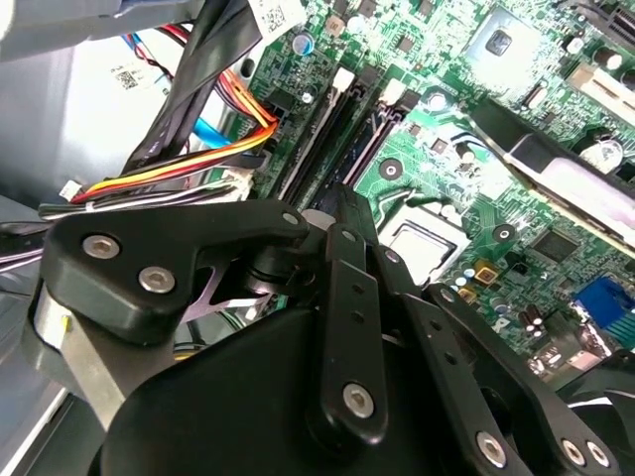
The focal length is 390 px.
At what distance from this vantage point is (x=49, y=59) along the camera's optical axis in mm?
198

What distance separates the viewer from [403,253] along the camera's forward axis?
222 millimetres

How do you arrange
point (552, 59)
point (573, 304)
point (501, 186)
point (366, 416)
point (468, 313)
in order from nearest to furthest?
point (366, 416) → point (468, 313) → point (552, 59) → point (501, 186) → point (573, 304)

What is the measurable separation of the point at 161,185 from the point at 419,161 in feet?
0.412

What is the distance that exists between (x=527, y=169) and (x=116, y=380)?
0.125m

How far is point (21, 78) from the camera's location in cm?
20.4

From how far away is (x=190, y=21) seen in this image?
0.424 feet

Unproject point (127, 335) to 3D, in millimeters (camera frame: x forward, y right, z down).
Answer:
(69, -33, 18)

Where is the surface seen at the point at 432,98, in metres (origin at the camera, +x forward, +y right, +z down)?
(0.180, 0.053, -0.063)

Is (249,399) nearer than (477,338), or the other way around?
(249,399)

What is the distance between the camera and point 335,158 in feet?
0.623

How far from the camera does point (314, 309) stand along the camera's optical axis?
0.091 meters

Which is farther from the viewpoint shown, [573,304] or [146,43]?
[573,304]

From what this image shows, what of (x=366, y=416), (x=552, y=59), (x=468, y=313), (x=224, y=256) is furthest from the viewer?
(x=552, y=59)

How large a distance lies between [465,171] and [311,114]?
83 mm

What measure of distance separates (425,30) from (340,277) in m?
0.126

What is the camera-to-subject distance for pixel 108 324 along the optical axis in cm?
6.9

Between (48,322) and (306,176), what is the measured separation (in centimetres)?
13.9

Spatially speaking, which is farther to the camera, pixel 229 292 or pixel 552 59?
pixel 552 59

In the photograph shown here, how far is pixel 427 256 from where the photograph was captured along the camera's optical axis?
0.730ft

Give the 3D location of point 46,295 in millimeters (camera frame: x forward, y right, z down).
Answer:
(72, -50, 11)

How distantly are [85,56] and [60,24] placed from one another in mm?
163

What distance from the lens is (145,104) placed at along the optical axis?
0.679 feet
